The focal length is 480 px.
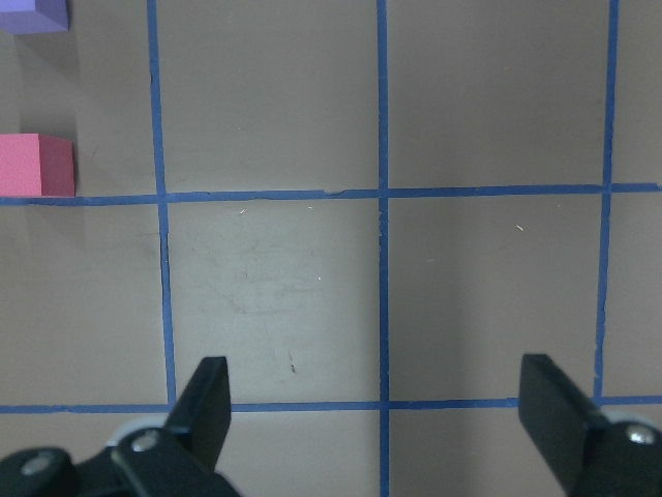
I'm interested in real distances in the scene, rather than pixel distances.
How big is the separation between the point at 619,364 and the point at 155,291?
0.53 metres

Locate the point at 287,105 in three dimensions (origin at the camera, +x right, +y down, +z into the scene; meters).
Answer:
(-0.056, -0.151, 0.514)

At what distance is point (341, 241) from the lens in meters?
0.53

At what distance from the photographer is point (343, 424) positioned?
0.55m

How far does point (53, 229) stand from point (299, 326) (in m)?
0.29

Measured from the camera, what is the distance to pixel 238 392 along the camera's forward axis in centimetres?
54.8

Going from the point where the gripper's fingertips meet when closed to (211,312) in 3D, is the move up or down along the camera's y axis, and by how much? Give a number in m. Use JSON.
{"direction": "down", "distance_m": 0.034}

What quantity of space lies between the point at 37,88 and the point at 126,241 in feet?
0.61

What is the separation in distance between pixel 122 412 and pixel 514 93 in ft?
1.83

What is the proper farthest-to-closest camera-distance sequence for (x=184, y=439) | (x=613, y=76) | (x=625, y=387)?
1. (x=625, y=387)
2. (x=613, y=76)
3. (x=184, y=439)

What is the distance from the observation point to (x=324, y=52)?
0.51 metres

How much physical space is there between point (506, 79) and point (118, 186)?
430 millimetres

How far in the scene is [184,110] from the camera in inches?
20.26

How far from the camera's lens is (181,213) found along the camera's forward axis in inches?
20.72

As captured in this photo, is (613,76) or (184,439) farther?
(613,76)

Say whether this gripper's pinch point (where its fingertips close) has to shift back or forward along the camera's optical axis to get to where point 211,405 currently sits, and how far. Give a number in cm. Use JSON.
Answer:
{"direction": "back", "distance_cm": 3.4}

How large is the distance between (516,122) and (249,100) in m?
0.28

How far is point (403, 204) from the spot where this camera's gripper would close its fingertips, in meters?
0.38

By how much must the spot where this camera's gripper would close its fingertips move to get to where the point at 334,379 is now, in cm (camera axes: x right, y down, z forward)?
(-1.7, 11.1, 38.6)

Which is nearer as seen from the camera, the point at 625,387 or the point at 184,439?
the point at 184,439

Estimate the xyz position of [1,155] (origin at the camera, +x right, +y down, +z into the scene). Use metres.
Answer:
(-0.325, -0.088, 0.462)

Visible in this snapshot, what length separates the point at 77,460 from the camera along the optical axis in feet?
1.78

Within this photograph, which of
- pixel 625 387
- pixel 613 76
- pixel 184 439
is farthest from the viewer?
pixel 625 387

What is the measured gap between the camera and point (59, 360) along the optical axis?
54.4 cm

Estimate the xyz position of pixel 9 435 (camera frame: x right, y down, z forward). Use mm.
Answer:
(-380, 217, 554)

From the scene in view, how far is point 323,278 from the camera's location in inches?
20.99

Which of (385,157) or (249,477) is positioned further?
(249,477)
